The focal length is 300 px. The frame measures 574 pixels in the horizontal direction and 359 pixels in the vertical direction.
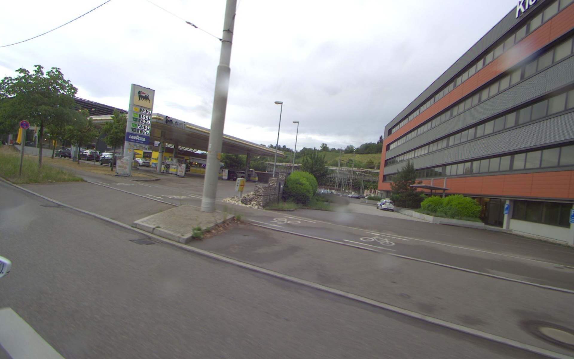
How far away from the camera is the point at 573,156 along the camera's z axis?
2068 cm

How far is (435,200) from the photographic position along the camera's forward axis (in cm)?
3303

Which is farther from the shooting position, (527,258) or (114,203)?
(114,203)

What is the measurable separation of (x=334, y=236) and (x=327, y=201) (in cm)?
1922

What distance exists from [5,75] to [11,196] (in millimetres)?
9517

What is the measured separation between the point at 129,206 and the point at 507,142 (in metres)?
31.3

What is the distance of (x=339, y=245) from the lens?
8.03 meters

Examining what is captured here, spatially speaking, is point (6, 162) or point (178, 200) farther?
point (6, 162)

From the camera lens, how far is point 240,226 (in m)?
9.17

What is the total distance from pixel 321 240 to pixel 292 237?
0.84 metres

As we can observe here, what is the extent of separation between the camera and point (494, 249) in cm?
1019

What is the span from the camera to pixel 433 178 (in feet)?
131

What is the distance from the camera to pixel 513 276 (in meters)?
6.67

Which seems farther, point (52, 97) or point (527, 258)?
point (52, 97)

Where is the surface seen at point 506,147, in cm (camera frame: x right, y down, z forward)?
(2030, -359, 2741)

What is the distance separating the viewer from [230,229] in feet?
28.4

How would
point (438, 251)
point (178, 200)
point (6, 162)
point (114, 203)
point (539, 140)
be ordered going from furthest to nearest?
point (539, 140)
point (6, 162)
point (178, 200)
point (114, 203)
point (438, 251)

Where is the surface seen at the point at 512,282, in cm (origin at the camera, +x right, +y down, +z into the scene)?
(471, 192, 619)

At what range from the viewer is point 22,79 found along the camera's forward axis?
15.5 m

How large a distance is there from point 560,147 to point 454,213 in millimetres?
10548

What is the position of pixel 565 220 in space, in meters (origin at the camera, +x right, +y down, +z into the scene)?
(20.12, 2.26, 21.43)

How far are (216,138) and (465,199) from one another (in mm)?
29172

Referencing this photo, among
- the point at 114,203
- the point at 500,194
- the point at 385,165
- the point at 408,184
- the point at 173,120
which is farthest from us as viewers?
the point at 385,165
